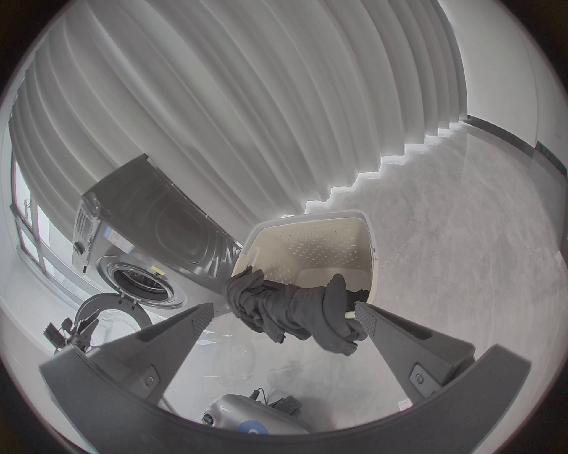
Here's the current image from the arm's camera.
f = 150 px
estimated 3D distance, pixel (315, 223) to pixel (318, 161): 0.49 m
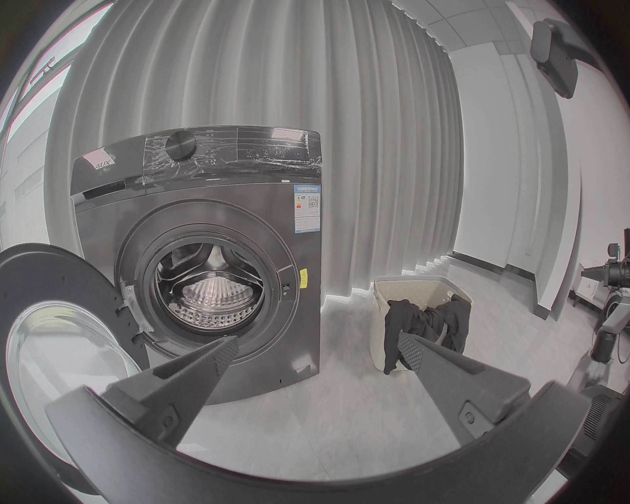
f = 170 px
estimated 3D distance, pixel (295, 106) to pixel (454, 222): 2.18 m
